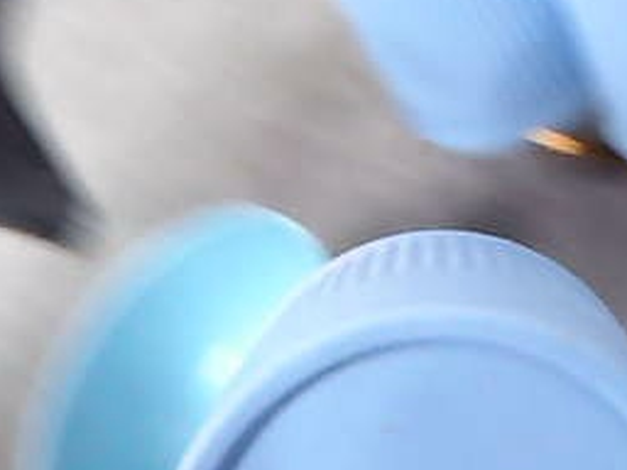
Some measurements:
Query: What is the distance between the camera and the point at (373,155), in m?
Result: 0.418 m
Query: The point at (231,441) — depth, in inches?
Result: 3.9 in
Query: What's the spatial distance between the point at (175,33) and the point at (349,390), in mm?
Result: 495 mm
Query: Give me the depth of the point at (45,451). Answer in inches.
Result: 14.1 in
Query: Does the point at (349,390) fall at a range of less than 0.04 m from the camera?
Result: no
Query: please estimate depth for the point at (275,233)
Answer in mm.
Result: 343 mm
